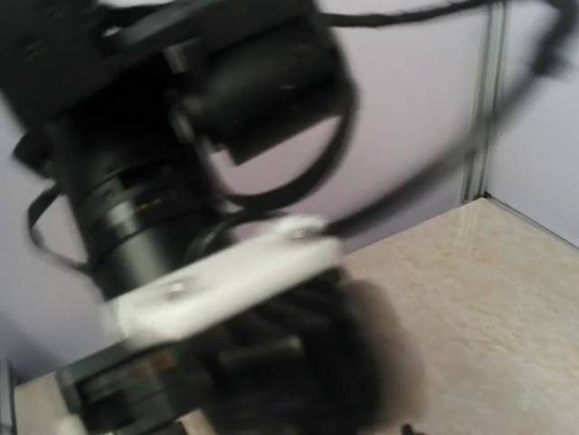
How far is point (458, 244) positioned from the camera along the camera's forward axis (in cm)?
60.9

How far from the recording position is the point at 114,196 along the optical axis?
0.16 meters

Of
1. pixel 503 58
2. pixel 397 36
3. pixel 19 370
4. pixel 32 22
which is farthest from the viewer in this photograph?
pixel 503 58

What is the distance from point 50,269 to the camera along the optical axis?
1.483 ft

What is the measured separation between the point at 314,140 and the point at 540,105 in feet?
1.10

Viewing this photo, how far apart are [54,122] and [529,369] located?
46.8cm

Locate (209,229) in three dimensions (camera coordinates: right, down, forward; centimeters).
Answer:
(-2.7, 0.4, 16.3)

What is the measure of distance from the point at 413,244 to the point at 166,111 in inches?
19.50

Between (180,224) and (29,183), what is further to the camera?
(29,183)

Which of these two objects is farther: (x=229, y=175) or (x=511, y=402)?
(x=229, y=175)

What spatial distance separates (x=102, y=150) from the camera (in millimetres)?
162

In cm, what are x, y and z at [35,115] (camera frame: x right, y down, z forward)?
(-8.5, -3.5, 14.3)

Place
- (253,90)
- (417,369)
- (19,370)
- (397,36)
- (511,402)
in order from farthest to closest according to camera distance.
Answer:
(397,36) > (19,370) > (417,369) > (511,402) > (253,90)

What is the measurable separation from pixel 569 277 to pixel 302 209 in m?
0.36

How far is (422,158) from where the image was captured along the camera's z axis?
2.182 ft

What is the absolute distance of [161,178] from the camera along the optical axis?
0.16 m

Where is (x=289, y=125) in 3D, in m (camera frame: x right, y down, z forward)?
(0.002, -0.037, 0.182)

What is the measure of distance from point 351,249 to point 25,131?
0.56 meters

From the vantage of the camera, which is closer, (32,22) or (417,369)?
(32,22)

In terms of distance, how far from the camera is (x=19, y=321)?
0.46 m

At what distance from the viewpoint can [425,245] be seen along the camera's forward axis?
2.015 feet

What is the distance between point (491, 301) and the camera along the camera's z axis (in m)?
0.51
